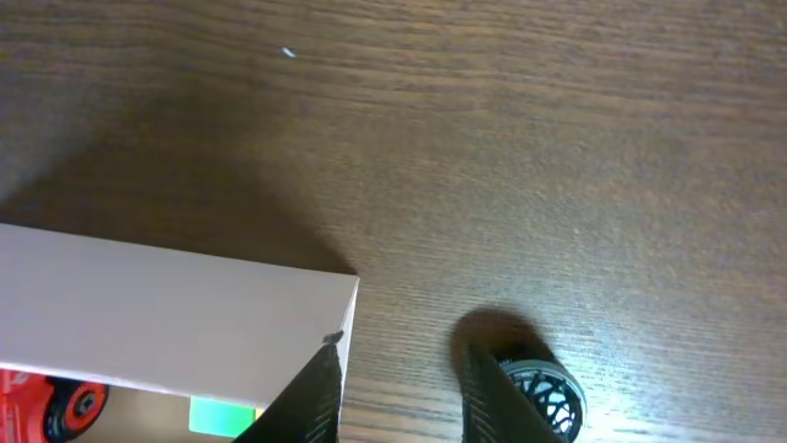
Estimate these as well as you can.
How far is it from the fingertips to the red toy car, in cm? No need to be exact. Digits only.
17
